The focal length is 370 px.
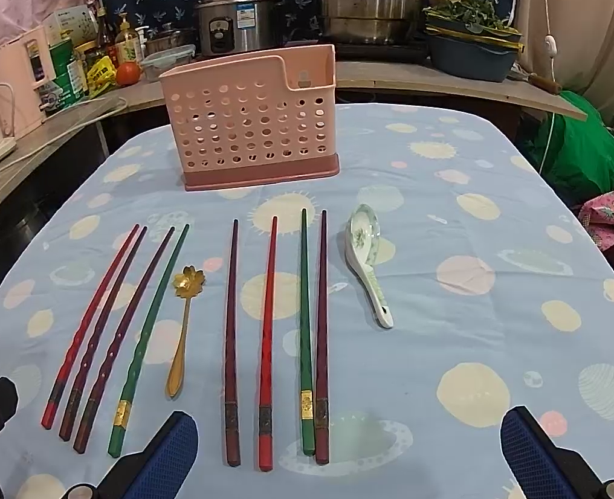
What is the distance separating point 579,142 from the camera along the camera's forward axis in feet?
2.512

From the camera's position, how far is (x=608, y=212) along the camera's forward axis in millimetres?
734

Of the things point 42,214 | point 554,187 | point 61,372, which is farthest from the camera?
point 554,187

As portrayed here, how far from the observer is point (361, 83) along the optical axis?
2.282 feet

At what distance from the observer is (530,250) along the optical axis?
303 mm

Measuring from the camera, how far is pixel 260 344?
9.86 inches

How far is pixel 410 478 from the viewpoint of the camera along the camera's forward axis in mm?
166

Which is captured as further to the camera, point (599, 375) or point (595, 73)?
point (595, 73)

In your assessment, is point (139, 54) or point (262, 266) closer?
point (262, 266)

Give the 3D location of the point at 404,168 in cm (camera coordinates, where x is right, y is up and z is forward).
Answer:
(11.3, 9.9, 43.1)

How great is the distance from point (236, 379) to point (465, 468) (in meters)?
0.151

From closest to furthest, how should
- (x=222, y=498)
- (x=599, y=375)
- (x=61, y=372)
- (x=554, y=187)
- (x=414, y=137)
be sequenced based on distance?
1. (x=222, y=498)
2. (x=599, y=375)
3. (x=61, y=372)
4. (x=414, y=137)
5. (x=554, y=187)

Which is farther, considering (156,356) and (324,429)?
(156,356)

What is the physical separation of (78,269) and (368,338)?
0.998 ft

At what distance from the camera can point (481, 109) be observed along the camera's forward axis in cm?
76.9

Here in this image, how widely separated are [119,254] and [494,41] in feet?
2.668

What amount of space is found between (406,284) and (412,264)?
25 millimetres

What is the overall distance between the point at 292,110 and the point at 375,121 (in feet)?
0.781

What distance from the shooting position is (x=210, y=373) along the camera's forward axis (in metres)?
0.235

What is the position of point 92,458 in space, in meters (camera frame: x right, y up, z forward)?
(-0.146, -0.127, 0.187)

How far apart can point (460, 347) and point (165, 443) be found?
0.664ft

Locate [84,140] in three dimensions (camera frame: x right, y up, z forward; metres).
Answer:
(-0.513, 0.269, 0.731)

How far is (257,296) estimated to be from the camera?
0.288 metres
